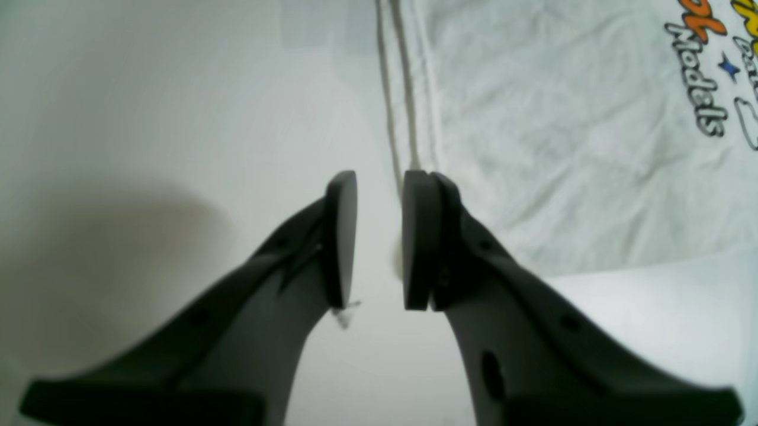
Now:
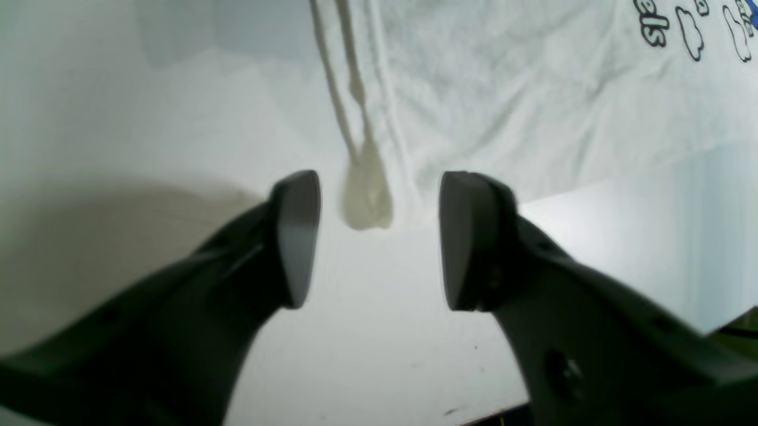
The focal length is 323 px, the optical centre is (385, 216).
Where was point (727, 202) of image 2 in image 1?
out of view
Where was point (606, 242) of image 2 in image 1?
[661, 328]
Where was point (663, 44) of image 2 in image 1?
[721, 133]
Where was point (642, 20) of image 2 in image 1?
[697, 111]
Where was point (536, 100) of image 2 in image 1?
[580, 182]
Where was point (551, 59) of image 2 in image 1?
[595, 147]
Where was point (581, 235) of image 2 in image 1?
[630, 316]
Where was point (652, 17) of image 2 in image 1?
[709, 108]
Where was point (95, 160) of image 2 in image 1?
[220, 209]
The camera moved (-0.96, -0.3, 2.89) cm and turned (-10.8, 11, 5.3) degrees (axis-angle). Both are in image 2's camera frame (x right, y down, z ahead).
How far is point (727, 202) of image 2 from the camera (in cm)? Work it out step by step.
Match in image 1: out of view, so can't triangulate
Depth by eye ≈ 25.1 cm
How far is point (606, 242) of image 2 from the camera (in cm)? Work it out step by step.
Match in image 1: (661, 328)
Lens distortion: small
Without the rotation = (661, 328) rotated by (10.8, -11, -5.3) degrees = (565, 235)
Parallax in x = 565 - 606 = -41 px
Pixels from centre = 565 - 385 = 180 px
Depth = (focal length * move right - pixels from centre * move ahead) / parallax = (323 * (-0.96) - 180 * 2.89) / (-41) = (-310.08 - 520.2) / (-41) = -830.28 / (-41) = 20.3 cm
